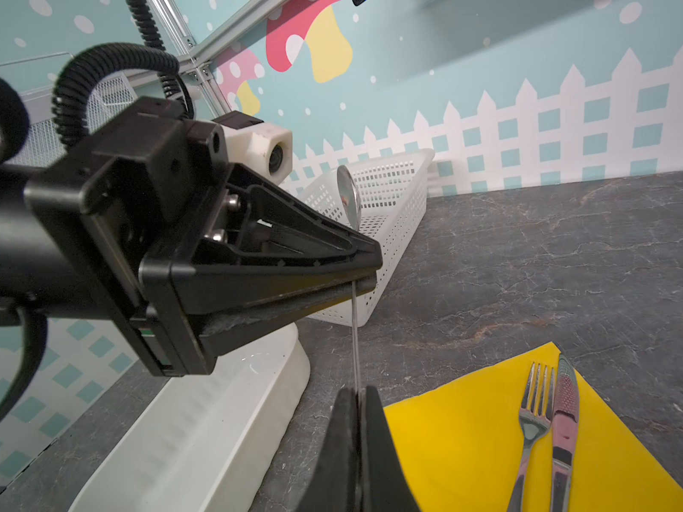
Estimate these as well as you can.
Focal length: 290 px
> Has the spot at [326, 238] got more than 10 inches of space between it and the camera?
nope
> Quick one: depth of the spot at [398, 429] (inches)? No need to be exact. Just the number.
11
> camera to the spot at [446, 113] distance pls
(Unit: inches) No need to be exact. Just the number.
20
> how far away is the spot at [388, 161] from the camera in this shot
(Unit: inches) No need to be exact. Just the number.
22
